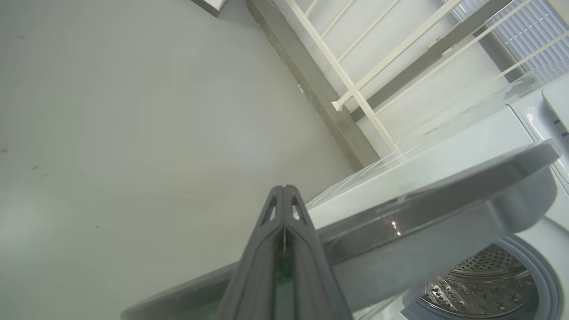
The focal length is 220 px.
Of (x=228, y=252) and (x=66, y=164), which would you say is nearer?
(x=66, y=164)

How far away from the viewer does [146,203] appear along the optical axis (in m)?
0.60

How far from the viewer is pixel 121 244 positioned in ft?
1.73

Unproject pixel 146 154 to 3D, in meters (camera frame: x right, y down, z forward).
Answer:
(-0.419, -0.008, 0.650)

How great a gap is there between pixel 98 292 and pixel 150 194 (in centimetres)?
24.9

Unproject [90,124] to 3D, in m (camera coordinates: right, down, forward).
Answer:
(-0.540, -0.090, 0.580)

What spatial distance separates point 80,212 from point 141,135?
0.26 m

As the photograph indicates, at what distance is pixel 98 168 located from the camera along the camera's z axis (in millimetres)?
556

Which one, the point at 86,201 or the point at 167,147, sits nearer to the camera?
the point at 86,201

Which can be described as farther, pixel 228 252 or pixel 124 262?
pixel 228 252

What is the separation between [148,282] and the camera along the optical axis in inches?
20.89

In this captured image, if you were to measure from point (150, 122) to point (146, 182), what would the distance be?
0.659ft

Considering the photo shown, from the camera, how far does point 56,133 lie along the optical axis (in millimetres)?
523

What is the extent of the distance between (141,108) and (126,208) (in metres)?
0.33

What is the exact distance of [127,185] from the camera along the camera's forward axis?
58.5cm

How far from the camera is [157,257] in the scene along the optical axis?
56.6cm

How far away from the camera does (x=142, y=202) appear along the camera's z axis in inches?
23.34

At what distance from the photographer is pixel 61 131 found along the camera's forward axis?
53.2cm

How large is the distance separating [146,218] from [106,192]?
0.12 m

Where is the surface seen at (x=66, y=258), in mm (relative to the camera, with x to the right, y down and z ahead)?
(-482, 225, 450)

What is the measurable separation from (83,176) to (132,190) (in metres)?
0.12
